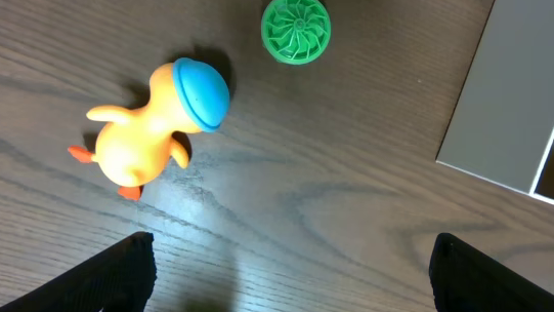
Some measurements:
- What lateral correction lines the TCP up with the blue cap?
[A] 2.1 inches right
[B] 2.1 inches left
- B
- Could you estimate how far the green round disc is from the fingertips of the gripper?
[A] 12.9 inches
[B] 3.9 inches
[C] 7.1 inches
- C
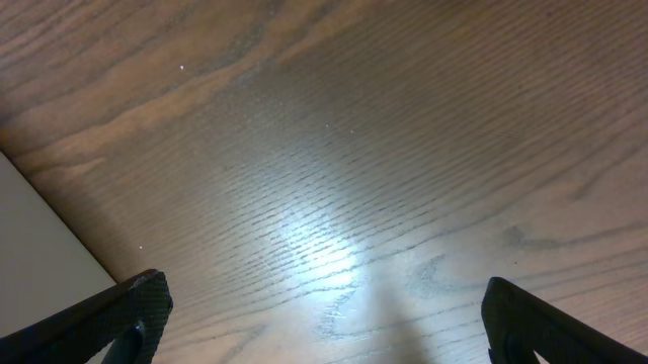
- What lateral correction lines the TCP up with the pale strip at <41, 264>?
[A] 7.5 inches right
[B] 7.5 inches left
- B
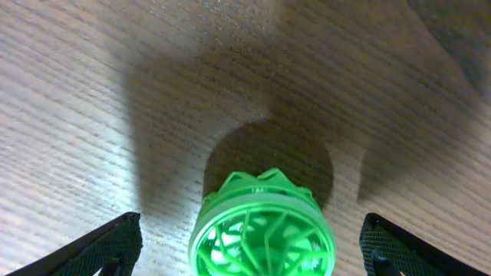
- What lateral correction lines the TCP up with the toy at <261, 229>, in inches?
- 0.2 inches right
